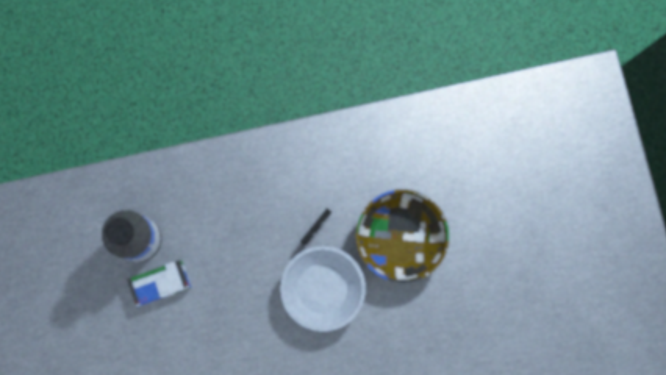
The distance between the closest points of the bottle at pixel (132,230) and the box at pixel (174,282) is 1.5 cm.
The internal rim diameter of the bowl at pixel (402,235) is 10.6 cm.
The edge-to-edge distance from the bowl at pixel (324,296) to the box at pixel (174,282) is 11.1 cm.
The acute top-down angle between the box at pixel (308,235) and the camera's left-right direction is 51°.
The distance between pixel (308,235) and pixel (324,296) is 7.9 cm.
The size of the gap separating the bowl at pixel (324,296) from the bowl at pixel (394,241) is 0.9 cm.
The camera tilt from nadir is 9°.
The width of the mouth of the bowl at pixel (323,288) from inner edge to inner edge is 9.4 cm.
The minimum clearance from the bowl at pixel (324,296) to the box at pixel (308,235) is 0.7 cm.
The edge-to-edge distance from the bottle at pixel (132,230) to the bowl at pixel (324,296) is 15.7 cm.
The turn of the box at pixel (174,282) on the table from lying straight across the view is 20°.
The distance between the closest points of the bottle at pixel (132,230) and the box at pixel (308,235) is 17.1 cm.
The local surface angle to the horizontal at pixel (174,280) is 1°.
